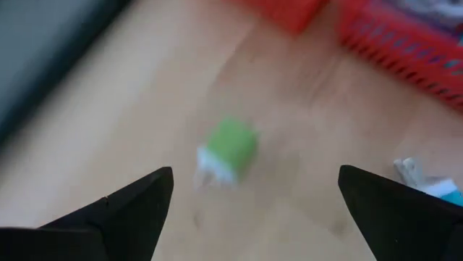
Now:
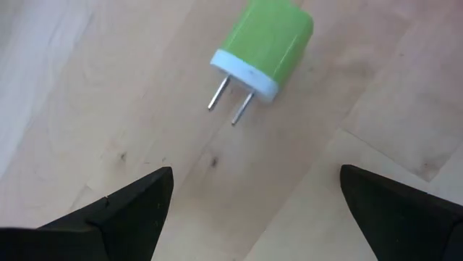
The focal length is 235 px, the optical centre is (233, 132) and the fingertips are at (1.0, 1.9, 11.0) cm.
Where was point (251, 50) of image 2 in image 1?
[218, 149]
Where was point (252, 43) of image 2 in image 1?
[219, 147]
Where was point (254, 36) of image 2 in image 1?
[220, 142]
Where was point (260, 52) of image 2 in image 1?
[223, 151]
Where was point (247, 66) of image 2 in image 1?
[217, 158]
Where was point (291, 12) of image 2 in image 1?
[241, 130]
